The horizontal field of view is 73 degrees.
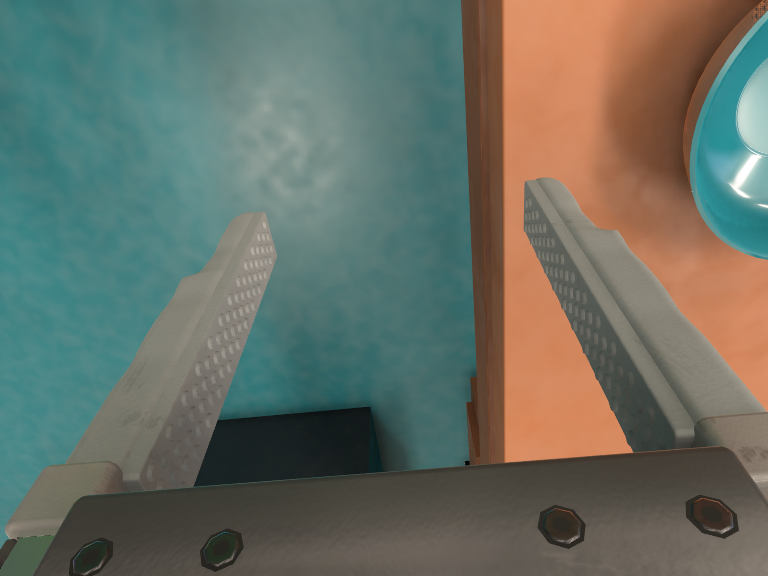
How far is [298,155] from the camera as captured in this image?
3.595 feet

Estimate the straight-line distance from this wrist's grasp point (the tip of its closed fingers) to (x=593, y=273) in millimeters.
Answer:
71

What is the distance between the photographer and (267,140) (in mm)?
1079

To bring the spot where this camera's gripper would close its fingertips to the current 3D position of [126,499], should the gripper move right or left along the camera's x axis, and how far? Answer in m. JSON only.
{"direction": "left", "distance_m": 0.036}

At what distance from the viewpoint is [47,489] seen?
3.04 inches

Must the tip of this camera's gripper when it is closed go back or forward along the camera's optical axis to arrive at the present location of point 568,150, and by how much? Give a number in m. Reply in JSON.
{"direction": "forward", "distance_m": 0.129}

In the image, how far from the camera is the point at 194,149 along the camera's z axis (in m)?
1.089

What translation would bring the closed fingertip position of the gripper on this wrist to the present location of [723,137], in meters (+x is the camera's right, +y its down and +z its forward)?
(0.180, -0.060, 0.114)

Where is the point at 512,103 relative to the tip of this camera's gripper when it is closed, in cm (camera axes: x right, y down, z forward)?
(6.6, -7.8, 11.5)

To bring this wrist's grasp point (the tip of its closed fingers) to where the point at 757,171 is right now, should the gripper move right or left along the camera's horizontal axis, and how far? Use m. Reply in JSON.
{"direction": "right", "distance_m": 0.206}

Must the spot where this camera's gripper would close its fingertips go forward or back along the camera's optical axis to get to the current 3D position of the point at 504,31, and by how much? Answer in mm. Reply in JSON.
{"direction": "forward", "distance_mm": 96}

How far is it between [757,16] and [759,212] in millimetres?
116

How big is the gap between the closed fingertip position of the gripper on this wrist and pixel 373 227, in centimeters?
102.6

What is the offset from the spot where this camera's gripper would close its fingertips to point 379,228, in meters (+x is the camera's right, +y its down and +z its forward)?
(-0.014, -0.114, 1.021)

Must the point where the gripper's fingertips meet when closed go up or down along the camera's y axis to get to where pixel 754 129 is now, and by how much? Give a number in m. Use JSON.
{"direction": "up", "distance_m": 0.064}

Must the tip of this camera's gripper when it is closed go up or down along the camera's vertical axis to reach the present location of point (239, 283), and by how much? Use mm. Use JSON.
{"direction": "down", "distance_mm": 21}

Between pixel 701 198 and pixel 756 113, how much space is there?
0.067m

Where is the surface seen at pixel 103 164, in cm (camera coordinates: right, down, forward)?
(-59.8, -26.3, 110.8)

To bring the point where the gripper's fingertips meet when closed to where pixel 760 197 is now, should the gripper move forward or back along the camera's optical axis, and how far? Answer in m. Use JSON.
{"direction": "forward", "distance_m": 0.127}

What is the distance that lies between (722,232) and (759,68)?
0.280 ft
